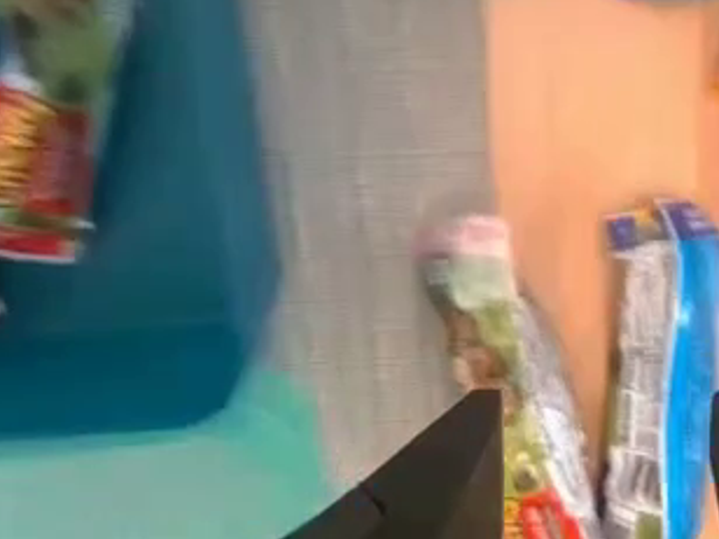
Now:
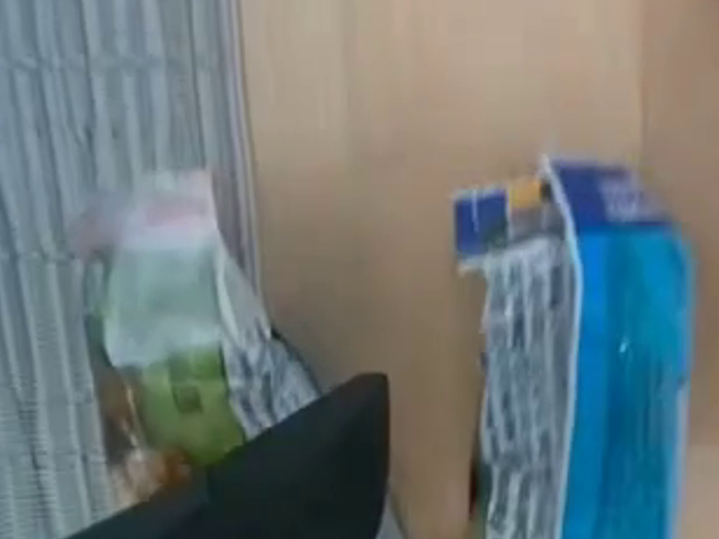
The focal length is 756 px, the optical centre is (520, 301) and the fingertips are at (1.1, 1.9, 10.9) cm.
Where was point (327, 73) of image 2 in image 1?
[542, 155]
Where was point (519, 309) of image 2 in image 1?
[645, 276]
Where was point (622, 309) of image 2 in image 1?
[697, 276]
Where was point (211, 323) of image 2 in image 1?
[502, 288]
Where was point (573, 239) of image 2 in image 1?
[675, 244]
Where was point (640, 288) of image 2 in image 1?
[705, 265]
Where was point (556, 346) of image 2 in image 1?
[665, 294]
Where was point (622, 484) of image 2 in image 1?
[695, 361]
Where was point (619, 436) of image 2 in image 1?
[694, 338]
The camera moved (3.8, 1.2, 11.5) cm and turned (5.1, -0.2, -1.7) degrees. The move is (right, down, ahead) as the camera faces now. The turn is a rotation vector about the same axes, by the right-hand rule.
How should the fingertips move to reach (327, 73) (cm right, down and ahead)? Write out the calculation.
Match in image 1: (542, 155)
Lens distortion: small
Corrected for the turn = (542, 155) rotated by (-5.1, 0.2, 1.7) degrees = (548, 225)
Disparity in x = 548 - 327 = 221 px
Pixels from centre = 548 - 520 = 28 px
Depth = (focal length * move right - pixels from centre * move ahead) / disparity = (756 * 3.8 - 28 * 11.5) / 221 = (2872.8 - 322) / 221 = 2550.8 / 221 = 11.5 cm
Right of the camera = (x - centre x) * depth / focal length = (327 - 520) * 11.5 / 756 = -2.9 cm
Down from the camera = (y - centre y) * depth / focal length = (73 - 301) * 11.5 / 756 = -3.5 cm
Offset = (right, down, depth) - fingertips = (-2.9, -3.5, 11.5) - (1.1, 1.9, 10.9) = (-4.0, -5.4, 0.6) cm
Is that point where the fingertips would close? no
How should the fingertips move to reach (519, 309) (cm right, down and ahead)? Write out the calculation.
Match in image 1: (645, 276)
Lens distortion: small
Corrected for the turn = (645, 276) rotated by (-5.1, 0.2, 1.7) degrees = (648, 347)
Disparity in x = 648 - 519 = 129 px
Pixels from centre = 648 - 520 = 128 px
Depth = (focal length * move right - pixels from centre * move ahead) / disparity = (756 * 3.8 - 128 * 11.5) / 129 = (2872.8 - 1472) / 129 = 1400.8 / 129 = 10.9 cm
Right of the camera = (x - centre x) * depth / focal length = (519 - 520) * 10.9 / 756 = 0.0 cm
Down from the camera = (y - centre y) * depth / focal length = (309 - 301) * 10.9 / 756 = 0.1 cm
Offset = (right, down, depth) - fingertips = (0.0, 0.1, 10.9) - (1.1, 1.9, 10.9) = (-1.1, -1.8, 0.0) cm
Is that point where the fingertips would close? maybe
